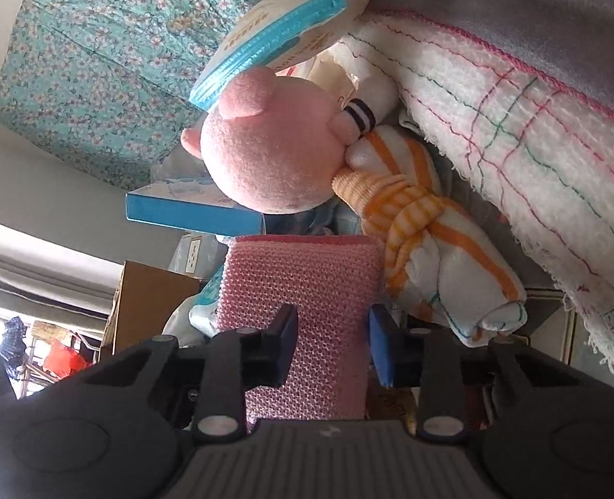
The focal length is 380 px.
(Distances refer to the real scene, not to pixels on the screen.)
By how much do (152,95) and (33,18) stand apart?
0.82m

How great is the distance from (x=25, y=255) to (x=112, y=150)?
0.74 m

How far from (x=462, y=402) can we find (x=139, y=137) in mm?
2091

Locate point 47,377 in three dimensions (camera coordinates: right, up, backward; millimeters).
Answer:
(-1883, -955, -2212)

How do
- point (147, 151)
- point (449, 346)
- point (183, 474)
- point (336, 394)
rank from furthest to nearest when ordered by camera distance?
point (147, 151) → point (336, 394) → point (449, 346) → point (183, 474)

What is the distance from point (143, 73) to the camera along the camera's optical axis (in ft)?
5.36

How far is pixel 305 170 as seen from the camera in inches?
6.61

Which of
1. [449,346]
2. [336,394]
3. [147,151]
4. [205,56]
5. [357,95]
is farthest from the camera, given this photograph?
[147,151]

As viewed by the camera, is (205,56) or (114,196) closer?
(205,56)

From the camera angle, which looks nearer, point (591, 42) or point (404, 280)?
point (591, 42)

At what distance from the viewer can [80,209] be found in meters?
1.75

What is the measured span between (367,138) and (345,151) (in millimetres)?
12

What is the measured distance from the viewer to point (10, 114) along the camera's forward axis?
5.115ft

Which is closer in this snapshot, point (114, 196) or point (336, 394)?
point (336, 394)

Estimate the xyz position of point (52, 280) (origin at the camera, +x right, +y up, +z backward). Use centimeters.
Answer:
(-127.5, -17.6, -161.7)

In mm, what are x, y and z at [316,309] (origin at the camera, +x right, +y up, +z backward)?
(3, -21, -136)

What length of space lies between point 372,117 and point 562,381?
13.1 centimetres

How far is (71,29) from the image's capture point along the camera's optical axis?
4.539 feet

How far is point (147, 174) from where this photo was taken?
2001mm

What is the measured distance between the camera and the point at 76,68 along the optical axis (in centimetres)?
152.0

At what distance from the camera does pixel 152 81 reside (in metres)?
1.67

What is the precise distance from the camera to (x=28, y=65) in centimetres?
142.6

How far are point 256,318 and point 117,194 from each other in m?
2.14
